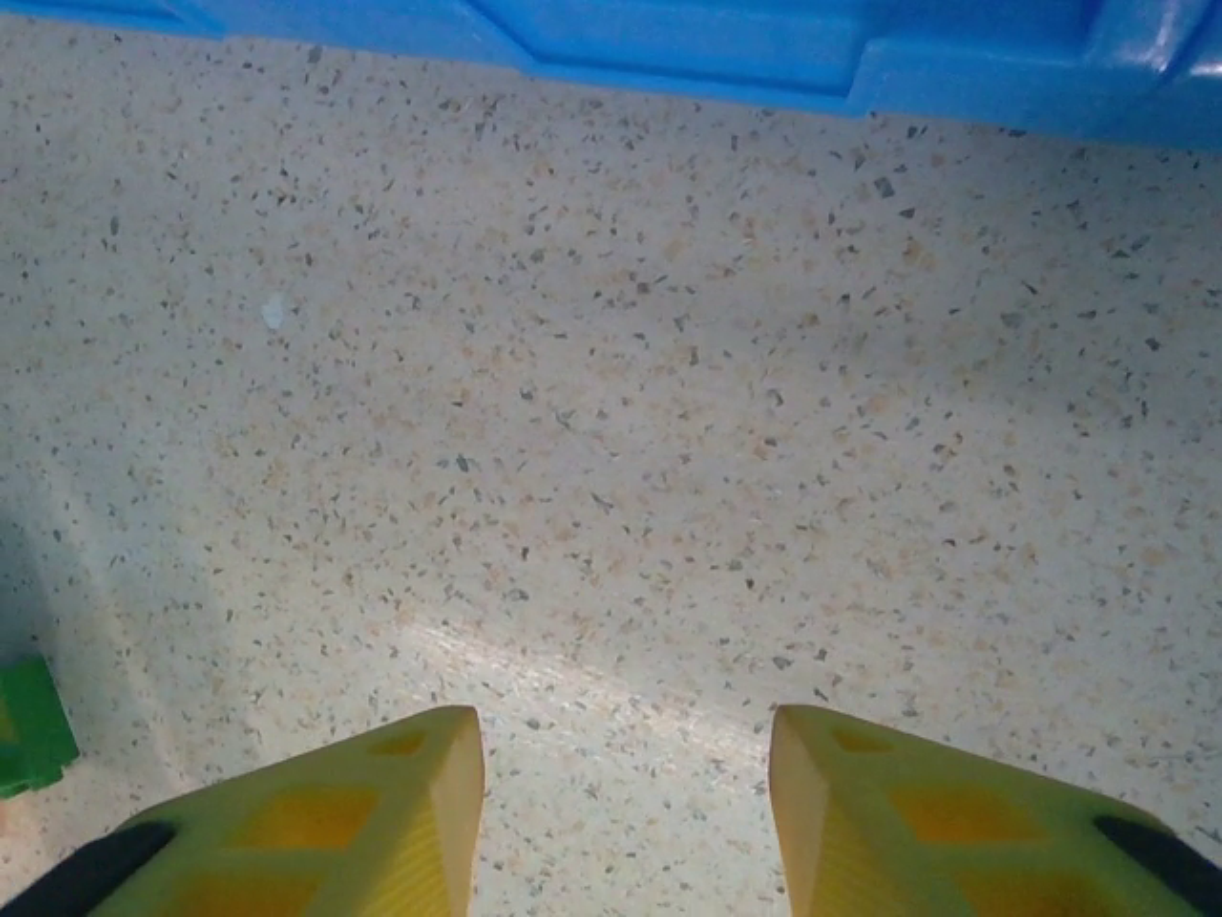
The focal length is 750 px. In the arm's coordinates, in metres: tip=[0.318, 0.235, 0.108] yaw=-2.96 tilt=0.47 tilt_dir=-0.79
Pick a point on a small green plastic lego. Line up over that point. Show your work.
Small green plastic lego: at (35, 734)
Where the gripper would land: (730, 575)
Error right in the image ≈ -0.232 m
Error up in the image ≈ -0.065 m
Image right, in the arm's axes = (cos(yaw), sin(yaw)) = (cos(-2.96), sin(-2.96)) = (-0.984, -0.181)
Image up, in the arm's axes = (-sin(yaw), cos(yaw)) = (0.181, -0.984)
Move = error right × image right + error up × image up = -0.232 × (-0.984, -0.181) + (-0.065) × (0.181, -0.984) = (0.217, 0.106) m
New position = tip + move = (0.318, 0.235) + (0.217, 0.106) = (0.535, 0.341) m
Distance to move = √(0.217² + 0.106²) = 0.242 m
Already lined up (within 0.02 m)? 0.242 ≥ 0.02, so no
